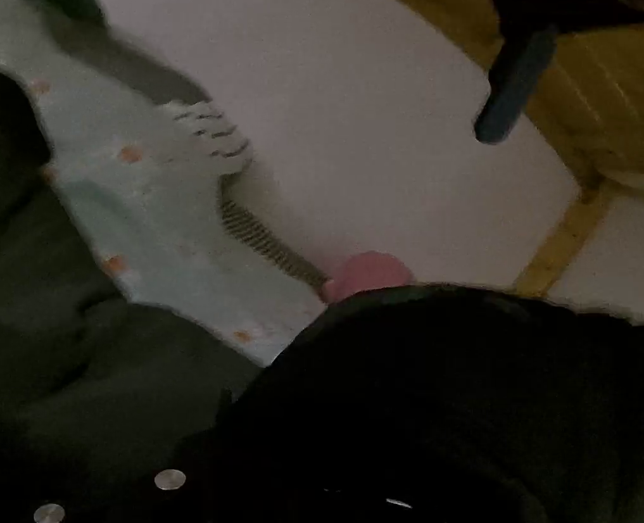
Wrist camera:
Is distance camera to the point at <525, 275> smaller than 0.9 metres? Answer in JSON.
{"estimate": false}
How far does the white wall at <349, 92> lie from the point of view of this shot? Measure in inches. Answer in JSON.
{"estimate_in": 40.0}
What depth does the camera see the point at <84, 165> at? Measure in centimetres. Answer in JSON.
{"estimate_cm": 31.4}
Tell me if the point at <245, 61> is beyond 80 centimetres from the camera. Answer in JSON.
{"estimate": true}
